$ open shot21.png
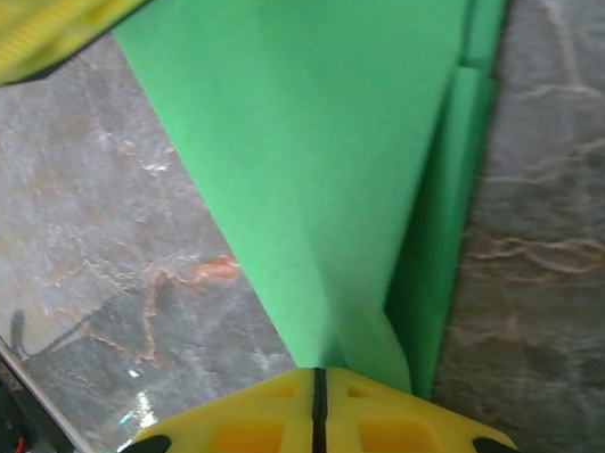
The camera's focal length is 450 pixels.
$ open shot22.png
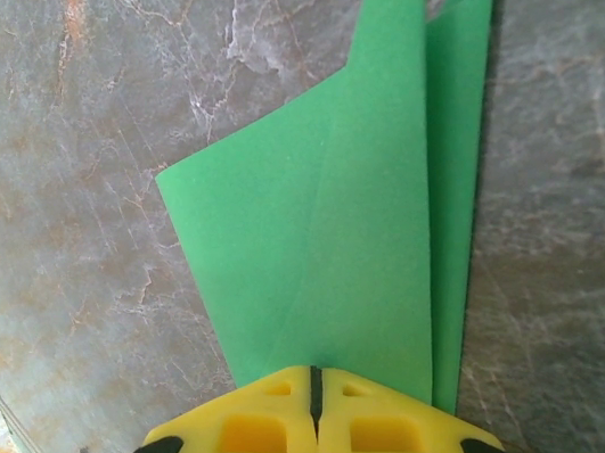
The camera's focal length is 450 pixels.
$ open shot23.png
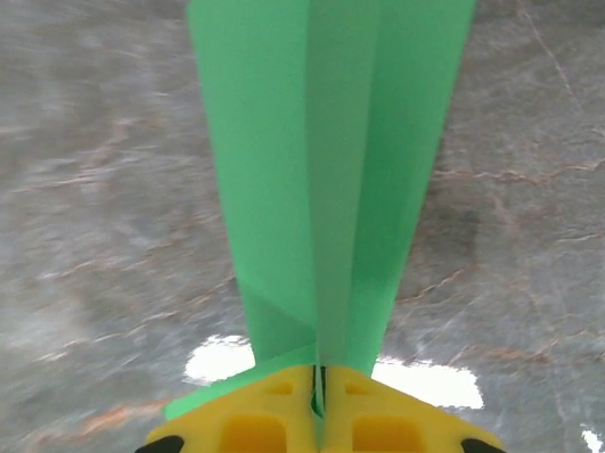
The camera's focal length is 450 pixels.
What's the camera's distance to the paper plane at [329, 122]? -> 5.2in
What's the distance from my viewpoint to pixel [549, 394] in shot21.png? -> 2.5in
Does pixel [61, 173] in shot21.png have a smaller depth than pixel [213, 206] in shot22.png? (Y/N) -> N
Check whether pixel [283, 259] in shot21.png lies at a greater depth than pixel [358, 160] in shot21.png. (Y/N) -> Y
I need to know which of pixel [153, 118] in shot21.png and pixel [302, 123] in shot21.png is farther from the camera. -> pixel [153, 118] in shot21.png
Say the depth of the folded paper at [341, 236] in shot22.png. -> 2.9in
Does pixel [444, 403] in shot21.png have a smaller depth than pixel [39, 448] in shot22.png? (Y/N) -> Y
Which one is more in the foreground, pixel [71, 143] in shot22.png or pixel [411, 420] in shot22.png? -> pixel [411, 420] in shot22.png
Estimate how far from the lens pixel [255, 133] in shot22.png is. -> 3.2in
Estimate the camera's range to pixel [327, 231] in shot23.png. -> 5.4in
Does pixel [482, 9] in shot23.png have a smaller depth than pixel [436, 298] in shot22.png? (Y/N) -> N
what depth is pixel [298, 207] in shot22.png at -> 3.1in
